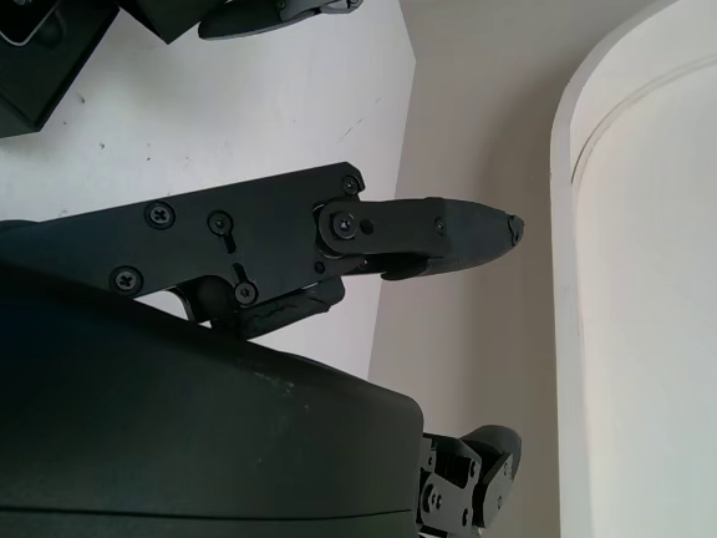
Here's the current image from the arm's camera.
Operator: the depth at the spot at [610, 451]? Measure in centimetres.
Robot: 65.8 centimetres.
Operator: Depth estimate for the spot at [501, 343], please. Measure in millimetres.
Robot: 737 millimetres.
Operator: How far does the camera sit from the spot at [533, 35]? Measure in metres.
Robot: 0.952 metres.
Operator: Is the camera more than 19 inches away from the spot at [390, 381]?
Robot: Yes.
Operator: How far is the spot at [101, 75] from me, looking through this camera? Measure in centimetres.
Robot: 30.0 centimetres.
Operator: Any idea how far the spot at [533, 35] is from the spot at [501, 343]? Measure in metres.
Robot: 0.627 metres.
